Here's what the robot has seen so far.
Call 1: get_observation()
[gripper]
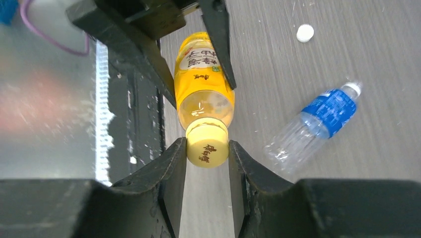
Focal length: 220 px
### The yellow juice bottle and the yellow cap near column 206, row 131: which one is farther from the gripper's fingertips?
The yellow juice bottle

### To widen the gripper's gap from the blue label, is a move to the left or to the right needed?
Left

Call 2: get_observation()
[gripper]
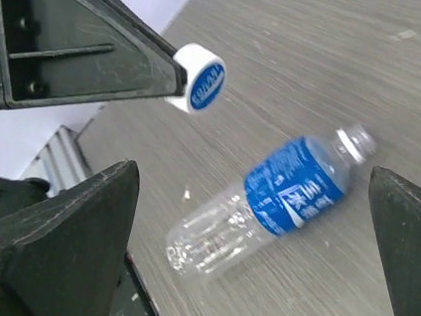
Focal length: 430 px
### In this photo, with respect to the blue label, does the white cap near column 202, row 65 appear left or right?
Left

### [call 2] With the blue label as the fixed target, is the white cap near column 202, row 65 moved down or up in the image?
Down

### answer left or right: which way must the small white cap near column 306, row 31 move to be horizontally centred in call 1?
Left

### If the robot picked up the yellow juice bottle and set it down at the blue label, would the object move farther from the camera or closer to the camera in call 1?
Farther

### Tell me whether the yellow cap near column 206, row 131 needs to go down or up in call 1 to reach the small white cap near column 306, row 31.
Up

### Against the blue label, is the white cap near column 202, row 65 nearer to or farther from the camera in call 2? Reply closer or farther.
Closer

